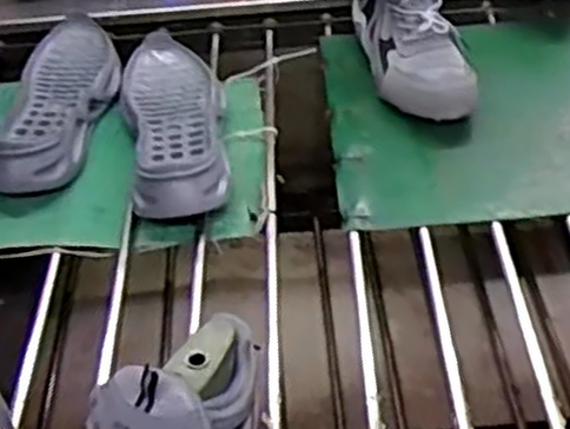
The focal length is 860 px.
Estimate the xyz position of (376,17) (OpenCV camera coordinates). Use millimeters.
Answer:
(104, -225, 965)

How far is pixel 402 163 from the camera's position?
0.882 metres

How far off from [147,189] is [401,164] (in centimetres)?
25.8

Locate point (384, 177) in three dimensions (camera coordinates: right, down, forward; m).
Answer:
(0.101, -0.038, 0.869)

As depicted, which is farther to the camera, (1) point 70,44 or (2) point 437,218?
(1) point 70,44

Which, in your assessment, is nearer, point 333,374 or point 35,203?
point 35,203

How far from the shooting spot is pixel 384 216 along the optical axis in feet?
2.740

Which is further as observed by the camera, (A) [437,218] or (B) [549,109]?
(B) [549,109]

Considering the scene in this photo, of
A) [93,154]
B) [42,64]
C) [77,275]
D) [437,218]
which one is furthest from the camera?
[77,275]

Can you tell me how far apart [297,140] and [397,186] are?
17.48 inches

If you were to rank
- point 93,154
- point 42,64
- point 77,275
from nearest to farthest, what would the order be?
point 93,154 < point 42,64 < point 77,275

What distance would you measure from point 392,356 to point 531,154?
333 mm

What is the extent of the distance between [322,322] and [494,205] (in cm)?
40.7

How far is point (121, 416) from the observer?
1.737 ft

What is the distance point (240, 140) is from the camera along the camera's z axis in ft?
3.023

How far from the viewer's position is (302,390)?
1051 mm

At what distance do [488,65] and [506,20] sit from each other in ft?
0.364

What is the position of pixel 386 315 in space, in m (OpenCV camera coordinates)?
(0.132, 0.130, 1.120)

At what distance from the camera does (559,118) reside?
0.913 meters

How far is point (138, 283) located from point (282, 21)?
0.395m

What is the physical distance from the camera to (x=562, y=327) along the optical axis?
1105 mm

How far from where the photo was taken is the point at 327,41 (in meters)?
1.057

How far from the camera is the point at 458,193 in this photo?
33.22 inches
